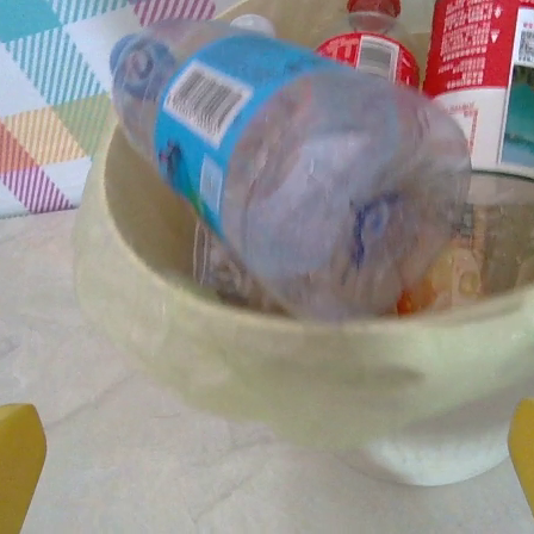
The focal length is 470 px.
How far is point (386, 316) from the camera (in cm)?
14.2
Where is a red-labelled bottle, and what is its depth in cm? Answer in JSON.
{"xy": [370, 39], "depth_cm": 23.2}
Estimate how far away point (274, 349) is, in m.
0.153
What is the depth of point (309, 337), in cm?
14.4
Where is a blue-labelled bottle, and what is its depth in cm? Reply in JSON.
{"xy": [327, 173], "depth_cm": 11.3}
